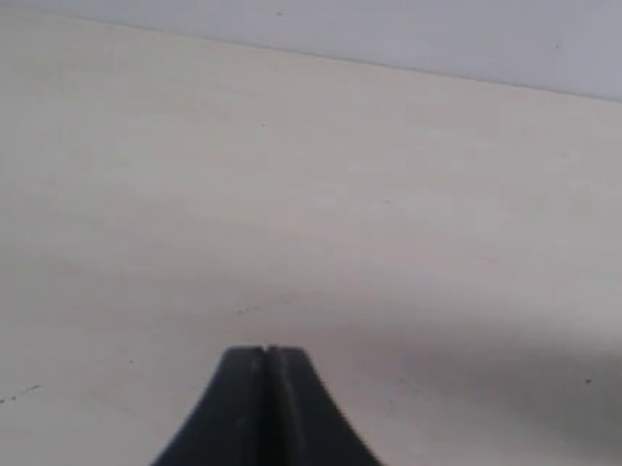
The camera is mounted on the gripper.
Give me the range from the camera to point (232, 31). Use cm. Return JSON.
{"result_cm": 66}
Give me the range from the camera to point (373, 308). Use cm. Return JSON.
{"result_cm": 40}
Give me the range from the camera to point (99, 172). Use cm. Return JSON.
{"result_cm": 46}
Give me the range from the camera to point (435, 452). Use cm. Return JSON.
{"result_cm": 33}
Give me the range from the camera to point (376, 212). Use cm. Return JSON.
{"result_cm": 47}
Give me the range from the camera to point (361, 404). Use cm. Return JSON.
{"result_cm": 34}
